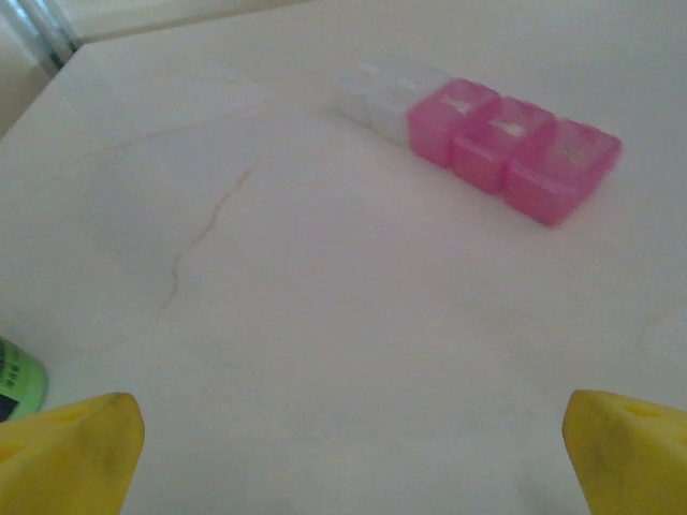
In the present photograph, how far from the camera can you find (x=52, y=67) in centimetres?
39.2

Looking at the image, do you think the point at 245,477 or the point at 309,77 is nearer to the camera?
the point at 245,477

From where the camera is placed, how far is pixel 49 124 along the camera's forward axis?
309mm

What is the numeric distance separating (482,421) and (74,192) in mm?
252

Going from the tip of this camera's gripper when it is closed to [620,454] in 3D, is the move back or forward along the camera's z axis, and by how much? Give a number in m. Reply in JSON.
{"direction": "back", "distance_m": 0.018}

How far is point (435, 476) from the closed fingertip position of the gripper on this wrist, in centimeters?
4.9

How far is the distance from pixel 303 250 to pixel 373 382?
0.069 meters

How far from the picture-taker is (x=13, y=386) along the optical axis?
152 mm

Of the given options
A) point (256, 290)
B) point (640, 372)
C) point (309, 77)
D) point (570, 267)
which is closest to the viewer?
point (640, 372)

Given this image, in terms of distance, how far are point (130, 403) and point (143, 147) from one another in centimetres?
21.6

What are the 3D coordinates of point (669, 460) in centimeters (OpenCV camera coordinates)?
(5.0, 3.1, 6.4)

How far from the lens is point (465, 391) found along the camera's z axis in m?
0.137

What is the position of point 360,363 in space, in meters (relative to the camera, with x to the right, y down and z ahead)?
(0.006, 0.038, 0.150)

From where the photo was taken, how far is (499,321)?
0.492ft

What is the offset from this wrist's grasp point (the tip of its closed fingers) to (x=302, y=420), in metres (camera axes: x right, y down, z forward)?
(-0.016, 0.020, 0.048)

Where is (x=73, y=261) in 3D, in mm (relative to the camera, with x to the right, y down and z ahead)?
(-137, 2, 211)

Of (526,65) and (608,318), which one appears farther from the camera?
(526,65)

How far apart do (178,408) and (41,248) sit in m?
0.137

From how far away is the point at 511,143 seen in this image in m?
0.174

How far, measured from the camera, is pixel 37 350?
18.0 cm

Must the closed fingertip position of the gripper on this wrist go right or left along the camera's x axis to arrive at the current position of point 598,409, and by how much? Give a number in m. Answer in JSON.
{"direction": "right", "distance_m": 0.048}

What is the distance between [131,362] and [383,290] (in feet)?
0.343

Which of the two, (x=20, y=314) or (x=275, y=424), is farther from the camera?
(x=20, y=314)

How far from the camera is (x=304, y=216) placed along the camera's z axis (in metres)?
0.201

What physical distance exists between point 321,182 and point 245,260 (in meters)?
0.056

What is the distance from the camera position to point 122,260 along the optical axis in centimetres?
20.5

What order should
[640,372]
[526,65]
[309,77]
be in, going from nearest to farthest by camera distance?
[640,372] < [526,65] < [309,77]
